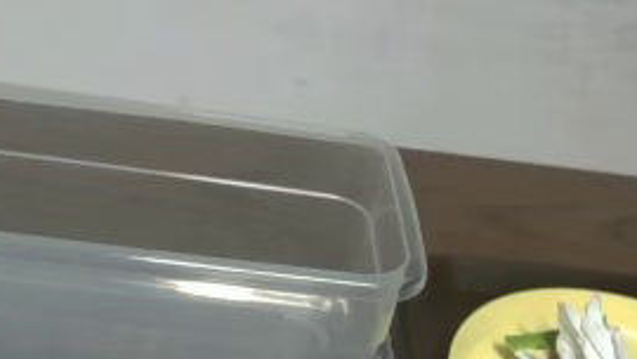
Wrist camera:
point (399, 53) distance from viewpoint	23 inches
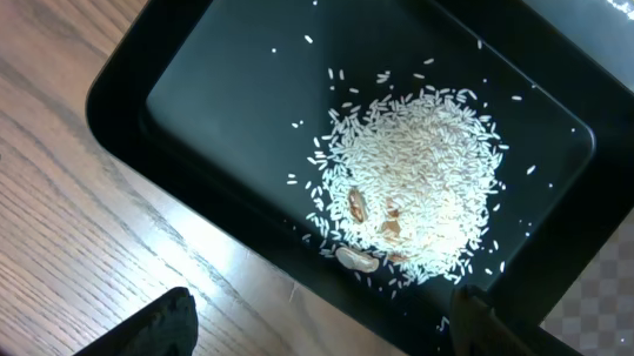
point (27, 229) distance from viewpoint	9 inches
